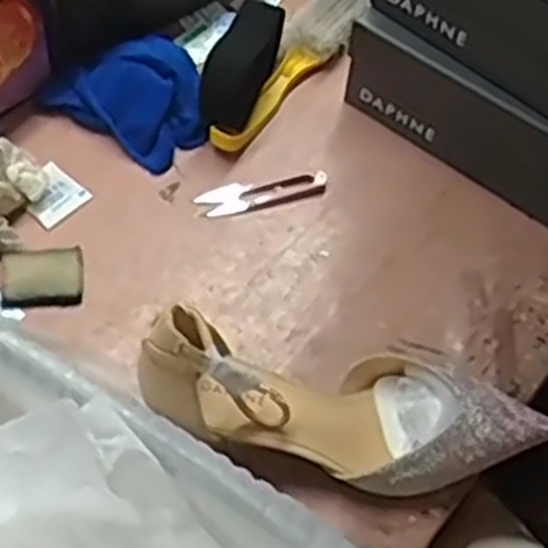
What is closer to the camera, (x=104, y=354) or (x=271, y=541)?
(x=271, y=541)

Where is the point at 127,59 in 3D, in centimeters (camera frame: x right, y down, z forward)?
(-12.0, -17.5, 73.7)

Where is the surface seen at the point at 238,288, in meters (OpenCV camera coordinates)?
(-0.026, 0.010, 0.686)

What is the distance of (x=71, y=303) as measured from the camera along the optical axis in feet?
2.194

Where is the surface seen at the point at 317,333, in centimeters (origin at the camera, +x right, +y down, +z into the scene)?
(3.0, 4.1, 67.0)

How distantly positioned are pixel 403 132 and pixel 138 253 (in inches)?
9.54

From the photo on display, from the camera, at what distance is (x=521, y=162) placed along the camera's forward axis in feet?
2.295

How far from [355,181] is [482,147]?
0.101 meters

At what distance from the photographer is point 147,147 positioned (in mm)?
735

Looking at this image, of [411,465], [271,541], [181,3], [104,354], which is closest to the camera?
[271,541]

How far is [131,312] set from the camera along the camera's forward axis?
667mm

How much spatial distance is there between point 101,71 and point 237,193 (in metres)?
0.151

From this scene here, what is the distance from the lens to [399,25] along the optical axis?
0.705 meters

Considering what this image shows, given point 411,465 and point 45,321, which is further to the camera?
point 45,321

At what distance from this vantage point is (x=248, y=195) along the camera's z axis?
0.725 m

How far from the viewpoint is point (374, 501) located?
601 mm

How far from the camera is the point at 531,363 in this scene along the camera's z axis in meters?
0.670

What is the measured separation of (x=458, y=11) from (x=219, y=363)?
1.020 feet

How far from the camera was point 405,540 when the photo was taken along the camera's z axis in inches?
23.65

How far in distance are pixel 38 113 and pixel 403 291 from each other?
0.332 meters

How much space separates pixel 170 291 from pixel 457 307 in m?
0.208

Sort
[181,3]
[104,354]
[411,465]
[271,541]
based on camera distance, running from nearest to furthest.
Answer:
1. [271,541]
2. [411,465]
3. [104,354]
4. [181,3]
